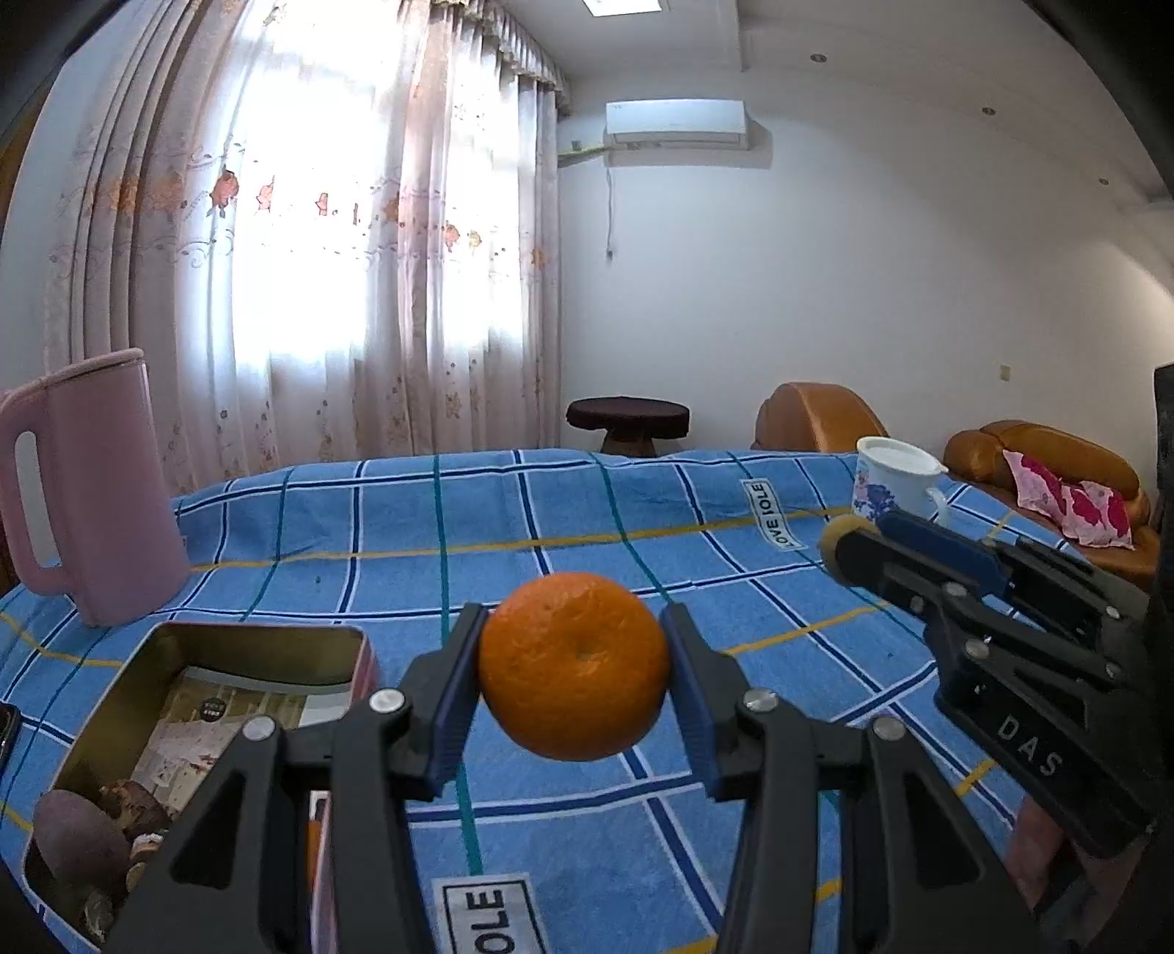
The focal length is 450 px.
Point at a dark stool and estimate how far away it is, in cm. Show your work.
Pixel: (628, 423)
Endpoints: (566, 421), (688, 432)
Span in the image = sqrt((688 - 566)**2 + (432 - 421)**2) = 122 px
True span ~ 59.5 cm
Distance = focal length * true span / span in the image = 450 * 59.5 / 122 = 219.5 cm
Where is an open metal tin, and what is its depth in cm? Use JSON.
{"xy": [323, 646], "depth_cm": 20.0}
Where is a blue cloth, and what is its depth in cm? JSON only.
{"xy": [573, 514], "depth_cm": 39.9}
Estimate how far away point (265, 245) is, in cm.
78.6
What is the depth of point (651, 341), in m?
2.422
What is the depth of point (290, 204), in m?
0.812
